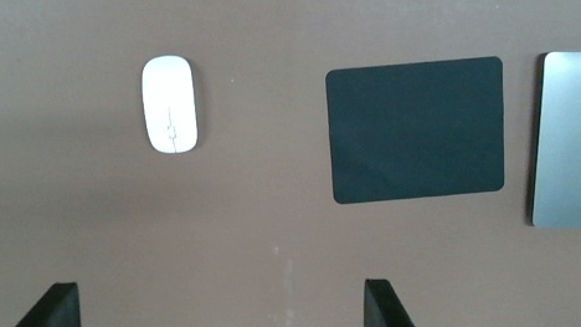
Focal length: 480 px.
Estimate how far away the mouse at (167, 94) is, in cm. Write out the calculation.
Physical size ≈ 11.4 cm
Edges: (164, 56), (173, 153)
Size in pixels = √((173 − 164)² + (153 − 56)²) = 97 px
Distance = focal length × physical size / size in pixels = 480 × 11.4 / 97 = 56.4 cm
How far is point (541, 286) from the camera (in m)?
0.60
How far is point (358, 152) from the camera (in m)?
0.57
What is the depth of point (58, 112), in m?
0.57
